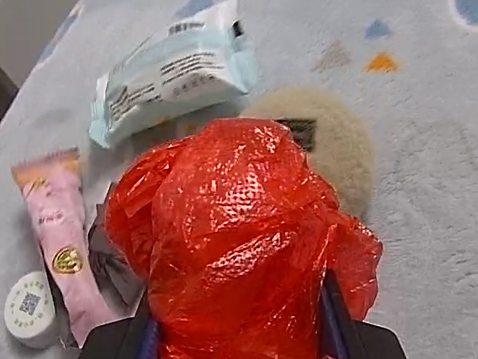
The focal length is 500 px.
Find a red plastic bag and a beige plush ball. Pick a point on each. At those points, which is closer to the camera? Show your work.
Red plastic bag: pixel (231, 229), depth ≈ 10.4 cm
Beige plush ball: pixel (334, 137), depth ≈ 19.6 cm
Compare the depths: 10.4 < 19.6
Closer: red plastic bag
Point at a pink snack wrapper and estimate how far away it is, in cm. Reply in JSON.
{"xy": [47, 181], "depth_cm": 24.6}
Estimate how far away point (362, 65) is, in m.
0.265
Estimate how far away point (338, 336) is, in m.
0.092
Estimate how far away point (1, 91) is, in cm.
74.9
